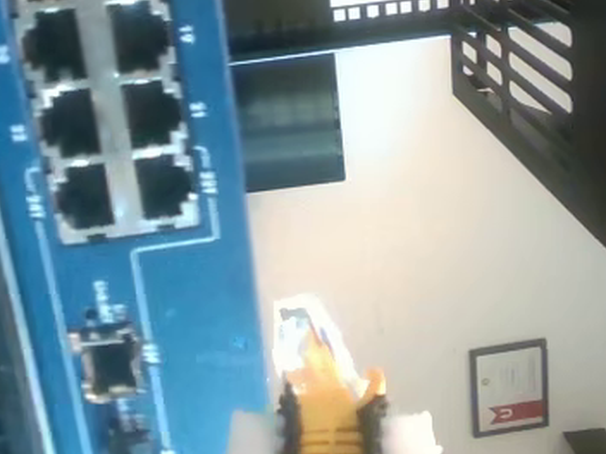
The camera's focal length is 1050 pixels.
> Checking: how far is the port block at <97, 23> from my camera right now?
The camera is separated from the port block at <97, 23> by 0.18 m.
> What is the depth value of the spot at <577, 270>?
From the lens, the spot at <577, 270> is about 4.63 m away.
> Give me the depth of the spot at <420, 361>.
The distance from the camera to the spot at <420, 361> is 4.72 m.
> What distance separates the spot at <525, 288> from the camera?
The spot at <525, 288> appears at a camera distance of 4.63 m.
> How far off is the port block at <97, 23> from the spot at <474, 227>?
Between the spot at <474, 227> and the port block at <97, 23>, the distance is 4.32 m.
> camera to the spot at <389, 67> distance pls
The camera is separated from the spot at <389, 67> by 4.08 m.
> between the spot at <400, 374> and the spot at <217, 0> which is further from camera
Of the two, the spot at <400, 374> and the spot at <217, 0>, the farther is the spot at <400, 374>.
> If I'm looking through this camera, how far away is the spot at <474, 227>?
The camera sees the spot at <474, 227> at a depth of 4.44 m.
